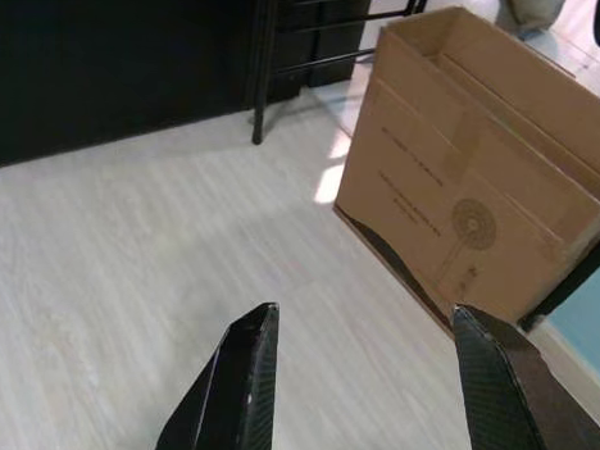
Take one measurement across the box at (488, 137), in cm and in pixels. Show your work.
Actual size ≈ 39.2 cm
Endpoints: (387, 244), (555, 67)
Size in the image = sqrt((555 - 387)^2 + (244 - 67)^2) = 244 px
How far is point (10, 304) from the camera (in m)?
0.836
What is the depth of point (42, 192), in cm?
97.5
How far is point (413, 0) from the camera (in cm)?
110.7
